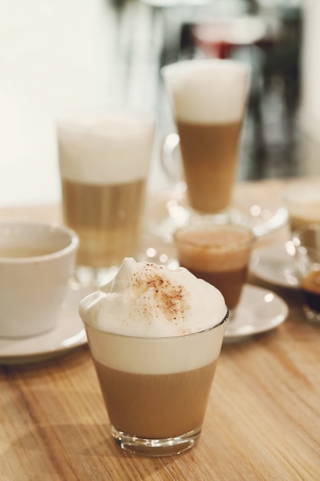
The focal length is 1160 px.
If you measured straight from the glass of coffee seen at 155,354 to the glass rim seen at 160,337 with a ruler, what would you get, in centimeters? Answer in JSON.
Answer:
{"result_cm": 1.1}
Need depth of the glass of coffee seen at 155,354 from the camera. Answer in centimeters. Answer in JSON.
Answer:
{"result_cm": 64.4}
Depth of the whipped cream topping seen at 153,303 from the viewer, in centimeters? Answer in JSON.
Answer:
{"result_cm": 65.4}
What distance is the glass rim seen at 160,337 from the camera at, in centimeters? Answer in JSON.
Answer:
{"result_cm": 63.9}
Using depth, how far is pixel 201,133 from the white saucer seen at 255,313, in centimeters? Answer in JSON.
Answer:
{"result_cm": 24.1}
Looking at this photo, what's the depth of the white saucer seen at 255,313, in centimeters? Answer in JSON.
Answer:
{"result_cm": 85.0}
